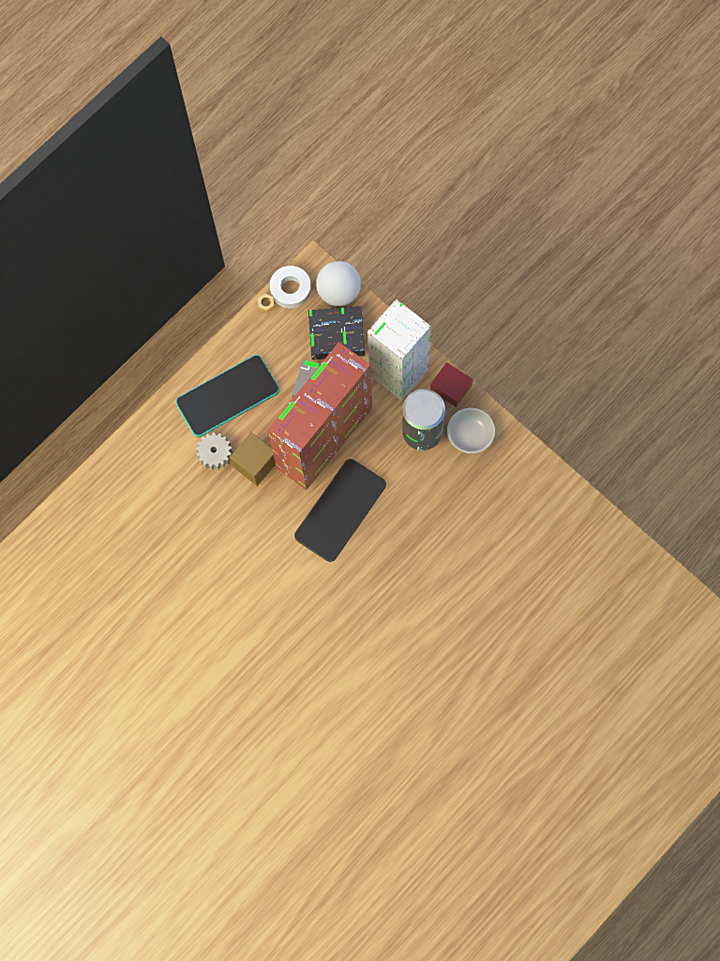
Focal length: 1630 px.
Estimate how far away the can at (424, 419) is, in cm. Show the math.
Real span ≈ 6.4 cm
Opposite edges: (402, 419), (443, 419)
Apparent span = 443 - 402 = 41 px
Depth = focal length * real span / apparent span = 1630 * 6.4 / 41 = 254.4 cm
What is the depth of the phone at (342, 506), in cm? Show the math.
Real span ≈ 15.9 cm
Opposite edges: (312, 550), (368, 469)
Apparent span = sqrt((368 - 312)^2 + (550 - 469)^2) = 98 px
Depth = focal length * real span / apparent span = 1630 * 15.9 / 98 = 264.5 cm
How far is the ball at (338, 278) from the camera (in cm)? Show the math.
Real span ≈ 7.1 cm
Opposite edges: (338, 261), (338, 305)
Apparent span = 305 - 261 = 44 px
Depth = focal length * real span / apparent span = 1630 * 7.1 / 44 = 263.0 cm
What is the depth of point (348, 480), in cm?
262.0
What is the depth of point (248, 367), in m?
2.67
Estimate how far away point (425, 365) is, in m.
2.63
